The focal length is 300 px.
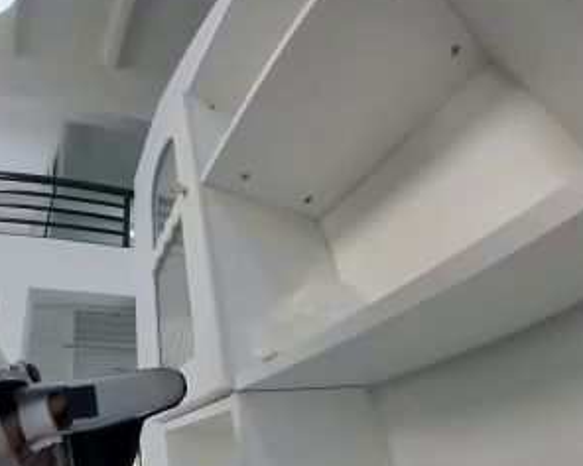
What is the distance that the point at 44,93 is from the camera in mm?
2907

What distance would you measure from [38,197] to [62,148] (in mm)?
1216

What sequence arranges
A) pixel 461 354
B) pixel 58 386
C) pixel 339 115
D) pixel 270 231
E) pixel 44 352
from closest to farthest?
1. pixel 58 386
2. pixel 461 354
3. pixel 339 115
4. pixel 270 231
5. pixel 44 352

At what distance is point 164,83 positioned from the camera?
378.4 cm

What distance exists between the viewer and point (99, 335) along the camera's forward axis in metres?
2.40

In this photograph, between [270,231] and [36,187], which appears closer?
[270,231]

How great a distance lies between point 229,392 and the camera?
0.907 feet

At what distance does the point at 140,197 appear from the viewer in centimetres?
222.8

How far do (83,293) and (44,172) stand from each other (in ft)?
5.81

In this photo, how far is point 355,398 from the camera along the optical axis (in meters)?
0.38

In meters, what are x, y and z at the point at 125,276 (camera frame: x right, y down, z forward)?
(-1.214, 0.268, 1.969)

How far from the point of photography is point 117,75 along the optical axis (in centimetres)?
353.7

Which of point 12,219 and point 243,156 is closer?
point 243,156

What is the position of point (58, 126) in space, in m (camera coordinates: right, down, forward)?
(-2.628, -1.497, 2.985)

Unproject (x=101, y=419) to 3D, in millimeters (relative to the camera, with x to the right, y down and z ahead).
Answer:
(-107, 105, 124)

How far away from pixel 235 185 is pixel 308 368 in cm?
32.6

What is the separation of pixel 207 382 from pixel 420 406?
0.28 meters

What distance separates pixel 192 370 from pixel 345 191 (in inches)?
15.79

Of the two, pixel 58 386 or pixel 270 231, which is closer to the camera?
pixel 58 386

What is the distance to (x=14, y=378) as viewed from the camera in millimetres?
109

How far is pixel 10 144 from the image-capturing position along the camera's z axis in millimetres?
2470

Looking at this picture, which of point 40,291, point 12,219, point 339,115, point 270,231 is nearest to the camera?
point 339,115

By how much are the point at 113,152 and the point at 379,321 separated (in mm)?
4069
